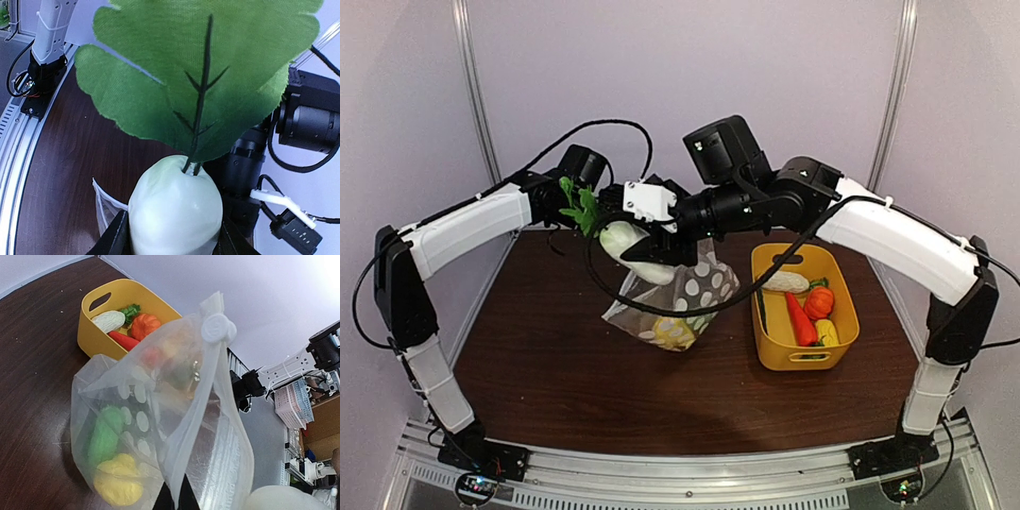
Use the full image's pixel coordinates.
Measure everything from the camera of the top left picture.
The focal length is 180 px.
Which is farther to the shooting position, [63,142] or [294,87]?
[63,142]

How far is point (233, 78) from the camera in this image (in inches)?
2.39

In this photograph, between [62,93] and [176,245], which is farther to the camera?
[62,93]

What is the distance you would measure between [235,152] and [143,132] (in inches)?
3.81

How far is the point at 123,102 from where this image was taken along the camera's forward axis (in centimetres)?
7.0

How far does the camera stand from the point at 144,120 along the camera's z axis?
74 millimetres

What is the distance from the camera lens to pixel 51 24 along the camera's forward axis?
0.221 metres

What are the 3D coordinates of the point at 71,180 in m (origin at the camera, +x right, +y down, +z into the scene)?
(-0.233, 0.124, 0.357)

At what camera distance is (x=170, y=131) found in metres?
0.077

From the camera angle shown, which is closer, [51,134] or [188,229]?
[188,229]

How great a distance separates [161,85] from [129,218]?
0.219ft

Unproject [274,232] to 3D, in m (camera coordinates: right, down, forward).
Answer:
(0.095, 0.099, 0.130)

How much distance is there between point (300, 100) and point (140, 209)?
0.142 m

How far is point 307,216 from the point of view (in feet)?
0.373

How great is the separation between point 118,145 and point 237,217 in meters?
0.398

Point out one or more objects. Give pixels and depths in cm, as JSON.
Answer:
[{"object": "green leaf", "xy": [200, 69], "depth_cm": 5.9}]

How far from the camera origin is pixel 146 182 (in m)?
0.082

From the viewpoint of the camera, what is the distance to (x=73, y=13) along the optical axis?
1.498ft
